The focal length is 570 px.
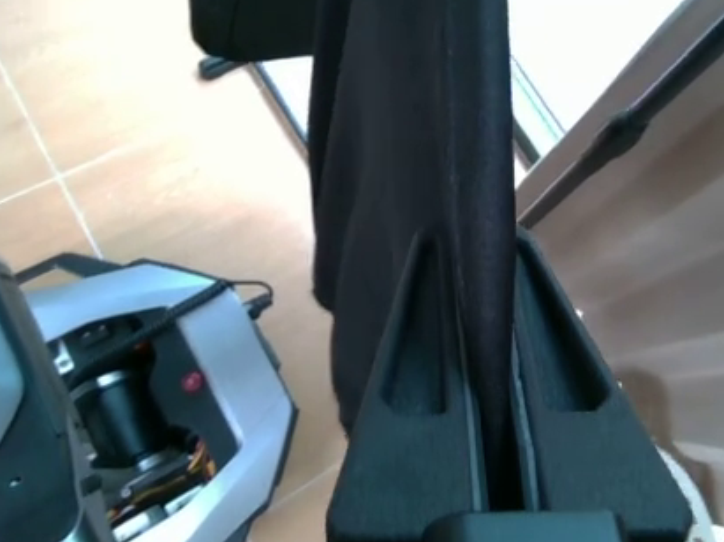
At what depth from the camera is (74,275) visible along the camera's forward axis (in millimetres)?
956

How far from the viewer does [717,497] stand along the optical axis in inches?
38.77

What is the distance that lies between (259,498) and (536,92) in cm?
105.4

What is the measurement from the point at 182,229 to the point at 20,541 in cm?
92.6

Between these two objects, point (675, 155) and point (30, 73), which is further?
point (30, 73)

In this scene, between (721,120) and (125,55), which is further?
(125,55)

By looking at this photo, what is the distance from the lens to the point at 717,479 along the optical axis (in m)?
0.963

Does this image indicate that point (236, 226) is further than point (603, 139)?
Yes

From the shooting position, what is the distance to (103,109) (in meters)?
1.232

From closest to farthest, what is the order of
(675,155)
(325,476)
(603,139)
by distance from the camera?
(603,139) → (675,155) → (325,476)

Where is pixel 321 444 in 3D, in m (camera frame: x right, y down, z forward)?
(-0.075, 0.339, 1.124)

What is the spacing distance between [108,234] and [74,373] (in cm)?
34.7

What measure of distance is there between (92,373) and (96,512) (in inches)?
25.42

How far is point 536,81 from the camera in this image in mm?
1311

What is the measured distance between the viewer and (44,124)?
3.997 feet

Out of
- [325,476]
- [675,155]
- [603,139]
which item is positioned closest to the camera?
[603,139]

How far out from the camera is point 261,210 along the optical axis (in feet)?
3.976

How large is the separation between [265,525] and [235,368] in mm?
350

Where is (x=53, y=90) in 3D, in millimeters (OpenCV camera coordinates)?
(-633, -375, 1236)

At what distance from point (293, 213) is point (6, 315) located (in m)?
0.884

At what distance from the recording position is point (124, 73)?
125.7 cm

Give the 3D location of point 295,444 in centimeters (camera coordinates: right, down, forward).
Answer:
(-12.5, 33.6, 111.9)

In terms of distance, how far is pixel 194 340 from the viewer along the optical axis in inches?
36.49
